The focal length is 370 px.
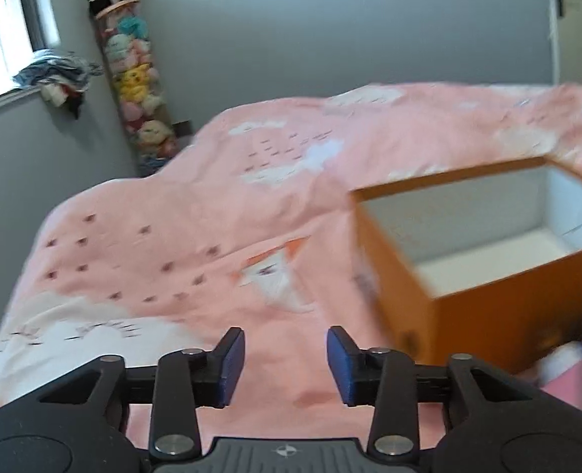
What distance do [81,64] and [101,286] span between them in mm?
1470

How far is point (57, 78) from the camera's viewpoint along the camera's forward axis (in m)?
1.297

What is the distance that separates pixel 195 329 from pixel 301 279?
0.134 metres

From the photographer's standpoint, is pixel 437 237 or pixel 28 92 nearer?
pixel 437 237

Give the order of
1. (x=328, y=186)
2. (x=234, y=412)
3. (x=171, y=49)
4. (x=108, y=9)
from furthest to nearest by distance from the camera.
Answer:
(x=171, y=49) > (x=108, y=9) > (x=328, y=186) > (x=234, y=412)

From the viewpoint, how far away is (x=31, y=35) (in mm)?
1351

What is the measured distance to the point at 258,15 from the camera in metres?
1.781

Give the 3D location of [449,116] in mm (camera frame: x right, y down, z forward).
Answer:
(303, -231, 650)

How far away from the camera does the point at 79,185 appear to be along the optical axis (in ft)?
5.115

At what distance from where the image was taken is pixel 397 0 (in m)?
1.664

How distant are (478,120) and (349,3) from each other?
1.452 m

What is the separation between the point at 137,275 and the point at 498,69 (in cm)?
215.1

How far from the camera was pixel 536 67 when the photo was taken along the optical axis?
168.8 cm

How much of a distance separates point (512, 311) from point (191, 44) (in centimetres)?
212.0

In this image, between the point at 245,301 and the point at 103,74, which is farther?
the point at 103,74

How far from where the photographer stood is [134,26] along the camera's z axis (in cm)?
169.0

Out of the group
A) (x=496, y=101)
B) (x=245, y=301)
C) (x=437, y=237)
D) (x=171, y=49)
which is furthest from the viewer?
(x=171, y=49)

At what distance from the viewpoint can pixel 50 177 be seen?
4.477 ft

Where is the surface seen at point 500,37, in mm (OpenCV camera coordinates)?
(1178, -1128, 1657)

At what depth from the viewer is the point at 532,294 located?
9.50 inches

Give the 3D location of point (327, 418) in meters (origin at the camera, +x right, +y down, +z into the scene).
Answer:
(0.029, 0.143, 0.271)

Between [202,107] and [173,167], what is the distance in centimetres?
137.1

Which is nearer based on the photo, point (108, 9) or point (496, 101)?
point (496, 101)
